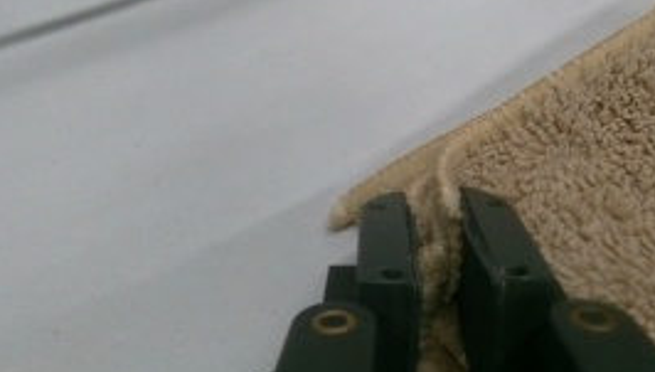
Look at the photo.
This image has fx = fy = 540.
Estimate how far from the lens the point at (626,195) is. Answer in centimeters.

Approx. 10 cm.

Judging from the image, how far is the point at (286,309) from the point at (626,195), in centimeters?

Approx. 7 cm.

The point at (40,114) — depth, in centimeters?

Approx. 13 cm.

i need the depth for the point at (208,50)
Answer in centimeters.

Approx. 14 cm.

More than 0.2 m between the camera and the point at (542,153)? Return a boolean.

False

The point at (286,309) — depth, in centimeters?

Approx. 11 cm.

